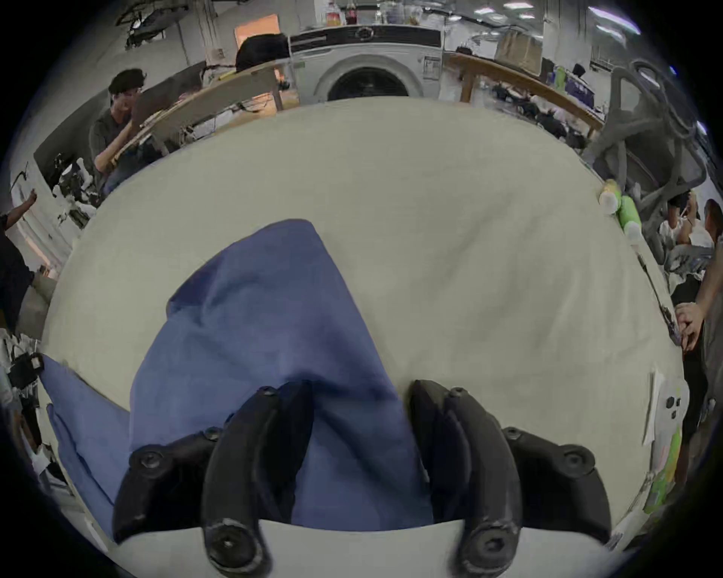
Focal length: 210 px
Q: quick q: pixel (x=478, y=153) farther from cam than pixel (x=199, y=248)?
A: Yes
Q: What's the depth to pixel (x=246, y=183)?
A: 21.6 cm
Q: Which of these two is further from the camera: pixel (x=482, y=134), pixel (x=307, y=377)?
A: Pixel (x=482, y=134)
